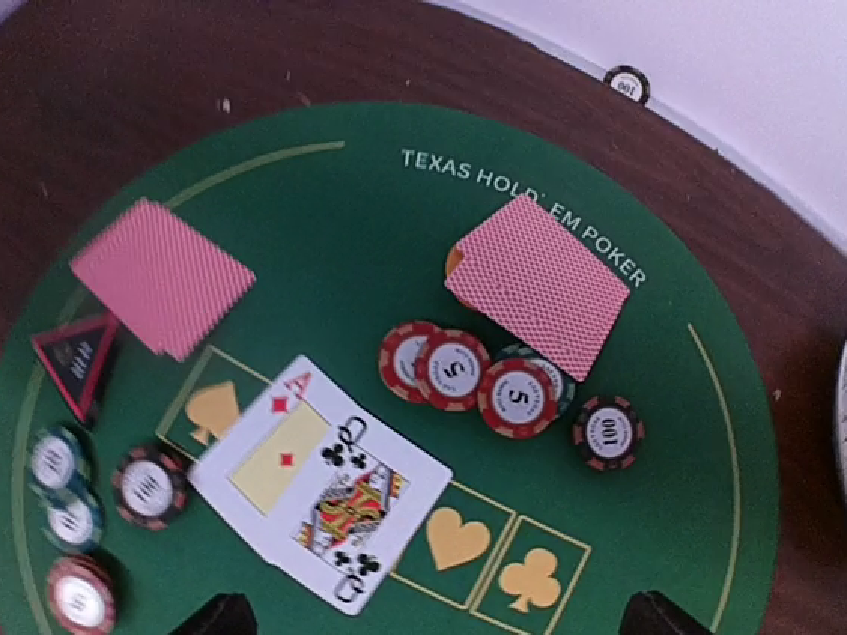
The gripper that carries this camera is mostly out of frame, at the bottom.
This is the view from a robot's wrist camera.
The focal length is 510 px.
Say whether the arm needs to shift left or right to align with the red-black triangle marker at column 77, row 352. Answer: Left.
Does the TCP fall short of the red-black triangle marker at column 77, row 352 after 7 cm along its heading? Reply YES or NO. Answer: YES.
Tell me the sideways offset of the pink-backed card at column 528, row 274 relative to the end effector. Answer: Right: 5.1 cm.
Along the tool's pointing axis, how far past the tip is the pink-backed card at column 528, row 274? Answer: 20.5 cm.
